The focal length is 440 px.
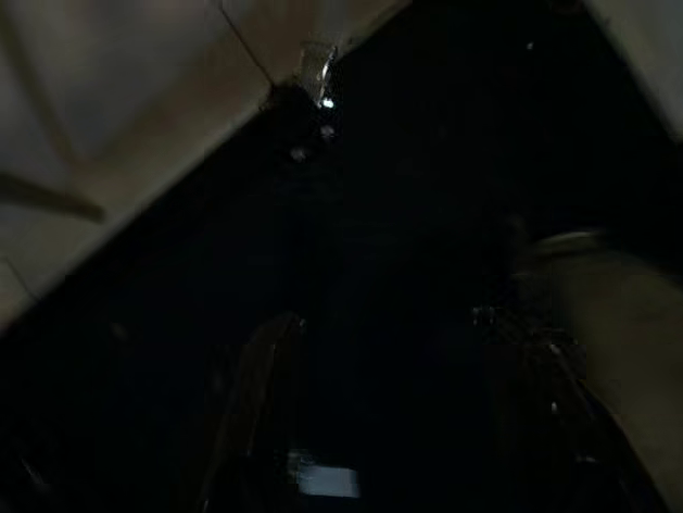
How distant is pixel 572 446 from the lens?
70 mm

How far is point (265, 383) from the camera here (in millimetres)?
81

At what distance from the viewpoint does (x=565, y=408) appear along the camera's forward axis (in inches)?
2.95

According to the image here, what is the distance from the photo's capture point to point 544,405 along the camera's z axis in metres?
0.078

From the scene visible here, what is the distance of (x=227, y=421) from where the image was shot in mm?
74

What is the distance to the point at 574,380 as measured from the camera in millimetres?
79

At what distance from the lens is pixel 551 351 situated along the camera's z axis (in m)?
0.085

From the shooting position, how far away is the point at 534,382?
8.2 centimetres
